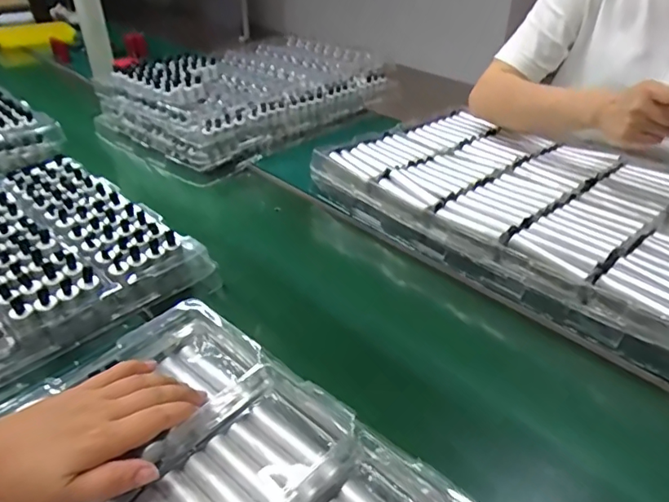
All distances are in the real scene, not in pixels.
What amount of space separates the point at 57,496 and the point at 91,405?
6.0cm

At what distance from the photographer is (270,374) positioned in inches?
16.70

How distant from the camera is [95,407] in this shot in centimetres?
35.5

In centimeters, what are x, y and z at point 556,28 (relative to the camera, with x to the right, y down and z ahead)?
(32.8, -33.1, 76.7)

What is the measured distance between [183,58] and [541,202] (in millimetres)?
691

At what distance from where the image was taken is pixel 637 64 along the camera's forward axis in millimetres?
723

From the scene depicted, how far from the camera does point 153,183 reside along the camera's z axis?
85.2 cm

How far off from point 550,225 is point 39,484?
1.766 feet

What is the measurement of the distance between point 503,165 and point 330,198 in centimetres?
24.8

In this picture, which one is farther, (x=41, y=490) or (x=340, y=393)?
(x=340, y=393)

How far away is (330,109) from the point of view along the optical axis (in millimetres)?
942

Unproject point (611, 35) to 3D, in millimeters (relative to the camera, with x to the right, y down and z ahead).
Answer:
(395, -307, 737)

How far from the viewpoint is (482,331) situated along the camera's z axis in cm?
61.2

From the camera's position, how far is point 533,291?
0.54 metres

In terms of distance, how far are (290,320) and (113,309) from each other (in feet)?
0.86

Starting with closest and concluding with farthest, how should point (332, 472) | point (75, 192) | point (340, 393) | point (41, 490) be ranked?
point (41, 490), point (332, 472), point (75, 192), point (340, 393)

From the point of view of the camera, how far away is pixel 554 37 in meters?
0.77

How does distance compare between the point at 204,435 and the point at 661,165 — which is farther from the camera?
the point at 661,165

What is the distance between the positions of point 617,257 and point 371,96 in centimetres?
61.2

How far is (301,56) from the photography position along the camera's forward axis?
1.12 metres

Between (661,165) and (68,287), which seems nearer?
(68,287)

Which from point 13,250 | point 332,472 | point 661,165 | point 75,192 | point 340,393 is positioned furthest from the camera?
point 661,165

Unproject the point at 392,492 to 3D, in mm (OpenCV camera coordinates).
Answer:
(39, 163, 348)
